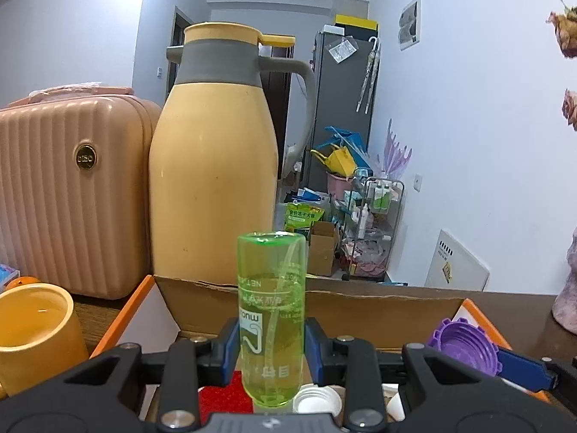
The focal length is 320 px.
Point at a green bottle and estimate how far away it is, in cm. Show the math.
Location: (270, 259)
Edges: (239, 320), (303, 320)
Apparent span = 303 - 239 = 64 px
True span ≈ 2.8 cm
Distance from the camera = focal length · true span / apparent span = 320 · 2.8 / 64 = 14.0 cm
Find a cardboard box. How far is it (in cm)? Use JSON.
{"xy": [323, 232], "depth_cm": 211.4}
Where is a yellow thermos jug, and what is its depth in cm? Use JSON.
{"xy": [213, 150], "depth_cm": 28.1}
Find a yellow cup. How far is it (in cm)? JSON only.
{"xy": [29, 335], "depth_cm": 23.0}
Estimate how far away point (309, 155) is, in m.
2.803
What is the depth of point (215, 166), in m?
0.286
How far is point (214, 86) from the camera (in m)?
0.271
